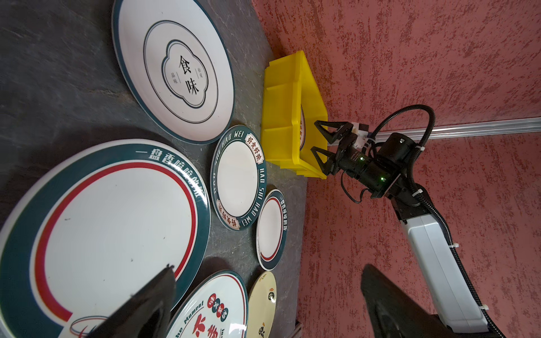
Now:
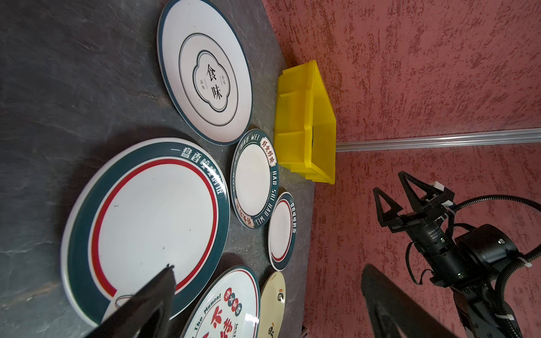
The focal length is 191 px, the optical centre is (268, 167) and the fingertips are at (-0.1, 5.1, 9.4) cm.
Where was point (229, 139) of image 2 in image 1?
[208, 137]
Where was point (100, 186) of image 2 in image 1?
[43, 197]
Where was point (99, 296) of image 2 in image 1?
[47, 322]
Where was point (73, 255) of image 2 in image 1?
[4, 279]
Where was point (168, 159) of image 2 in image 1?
[133, 162]
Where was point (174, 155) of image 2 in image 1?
[141, 158]
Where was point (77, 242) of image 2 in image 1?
[11, 264]
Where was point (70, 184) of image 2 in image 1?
[1, 198]
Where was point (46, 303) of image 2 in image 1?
out of view
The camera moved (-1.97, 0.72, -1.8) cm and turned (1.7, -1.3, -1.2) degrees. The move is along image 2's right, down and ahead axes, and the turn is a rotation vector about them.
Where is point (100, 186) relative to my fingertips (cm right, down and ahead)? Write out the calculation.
Match in image 1: (43, 197)
Lens distortion: small
Without the rotation = (43, 197) rotated by (-1.7, 1.3, 1.2) degrees = (51, 197)
Shift in x = 51 − 100 = -49 px
Pixels from centre = 51 − 268 = -217 px
Depth = (focal length × move right − pixels from centre × move ahead) ÷ shift = (191 × (-1.97) − (-217) × (-1.8)) ÷ (-49) = (-376.27 − 390.6) ÷ (-49) = -766.87 ÷ (-49) = 15.7 cm
Right of the camera ≈ -13.9 cm
Down from the camera ≈ 1.4 cm
From the fingertips = (right, down, depth) − fingertips = (-13.9, 1.4, 15.7) − (-0.1, 5.1, 9.4) = (-13.8, -3.7, 6.3) cm
Between the fingers? no
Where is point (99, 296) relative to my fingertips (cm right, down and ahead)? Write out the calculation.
Match in image 1: (47, 322)
Lens distortion: small
Without the rotation = (47, 322) rotated by (-1.7, 1.3, 1.2) degrees = (49, 323)
Shift in x = 49 − 99 = -50 px
Pixels from centre = 49 − 268 = -219 px
Depth = (focal length × move right − pixels from centre × move ahead) ÷ shift = (191 × (-1.97) − (-219) × (-1.8)) ÷ (-50) = (-376.27 − 394.2) ÷ (-50) = -770.47 ÷ (-50) = 15.4 cm
Right of the camera ≈ -13.7 cm
Down from the camera ≈ 9.7 cm
From the fingertips = (right, down, depth) − fingertips = (-13.7, 9.7, 15.4) − (-0.1, 5.1, 9.4) = (-13.6, 4.6, 6.0) cm
Between the fingers? no
